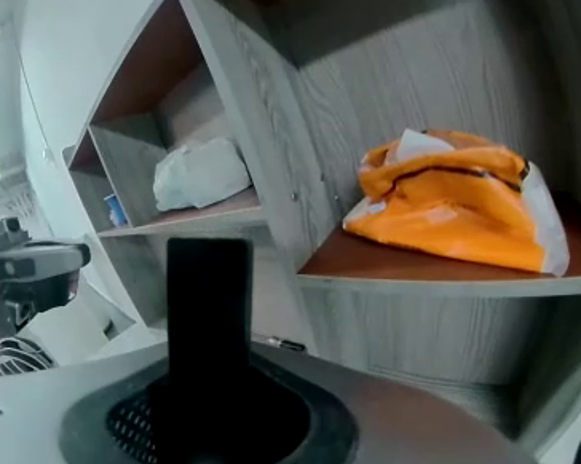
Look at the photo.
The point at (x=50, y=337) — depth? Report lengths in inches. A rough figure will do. 29
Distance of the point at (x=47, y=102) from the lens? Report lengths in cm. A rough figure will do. 71
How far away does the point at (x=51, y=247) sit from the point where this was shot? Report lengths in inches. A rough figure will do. 6
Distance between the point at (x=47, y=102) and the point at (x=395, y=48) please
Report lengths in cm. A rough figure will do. 147
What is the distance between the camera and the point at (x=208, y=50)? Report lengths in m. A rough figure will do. 0.15
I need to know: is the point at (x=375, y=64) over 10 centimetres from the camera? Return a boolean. true
